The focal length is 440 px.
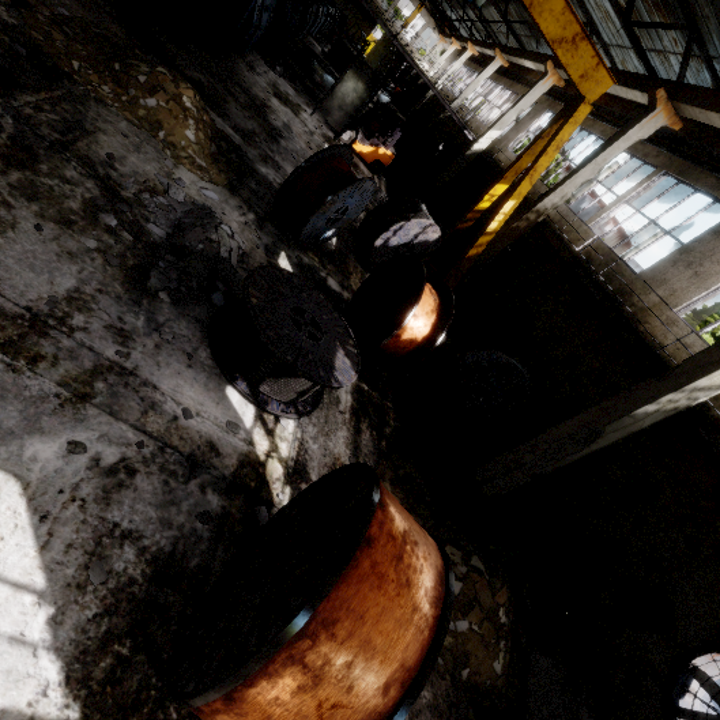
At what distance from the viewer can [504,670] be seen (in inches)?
235

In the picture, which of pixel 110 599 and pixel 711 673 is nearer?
pixel 110 599

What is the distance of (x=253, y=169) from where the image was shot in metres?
10.2

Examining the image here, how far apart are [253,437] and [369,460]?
2.22 metres

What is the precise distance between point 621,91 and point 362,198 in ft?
33.9

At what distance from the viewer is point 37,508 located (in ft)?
10.8

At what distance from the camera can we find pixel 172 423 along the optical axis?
462 cm

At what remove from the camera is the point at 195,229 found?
660 cm

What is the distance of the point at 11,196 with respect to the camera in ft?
15.7

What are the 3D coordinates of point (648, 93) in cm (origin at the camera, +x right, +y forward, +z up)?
(740, 1171, 687)

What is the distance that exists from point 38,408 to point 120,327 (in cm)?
140

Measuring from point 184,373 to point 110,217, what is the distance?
2.50m

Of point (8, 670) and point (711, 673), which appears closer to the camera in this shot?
point (8, 670)

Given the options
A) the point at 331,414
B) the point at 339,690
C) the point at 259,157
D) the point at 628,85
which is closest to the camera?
the point at 339,690

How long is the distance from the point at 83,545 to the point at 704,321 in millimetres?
34834

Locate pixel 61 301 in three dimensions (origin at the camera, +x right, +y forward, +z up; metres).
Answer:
(-3.16, 4.48, 0.62)

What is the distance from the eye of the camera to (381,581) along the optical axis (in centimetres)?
269

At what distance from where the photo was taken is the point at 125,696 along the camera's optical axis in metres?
3.03

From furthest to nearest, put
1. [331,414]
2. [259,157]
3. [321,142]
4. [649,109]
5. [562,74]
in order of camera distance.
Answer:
[562,74] > [321,142] > [649,109] > [259,157] > [331,414]

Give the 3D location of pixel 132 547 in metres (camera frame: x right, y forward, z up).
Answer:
(-1.96, 3.62, -1.61)

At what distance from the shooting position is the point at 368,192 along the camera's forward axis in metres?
9.29

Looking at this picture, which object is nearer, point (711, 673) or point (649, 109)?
point (711, 673)

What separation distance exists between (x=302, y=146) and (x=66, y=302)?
1170 centimetres
